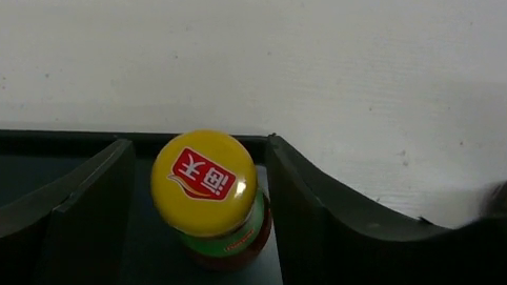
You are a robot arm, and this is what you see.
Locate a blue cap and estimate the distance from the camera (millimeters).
I'd need a view that shows the blue cap, and this one doesn't.
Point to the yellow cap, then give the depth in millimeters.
(203, 183), 125 mm
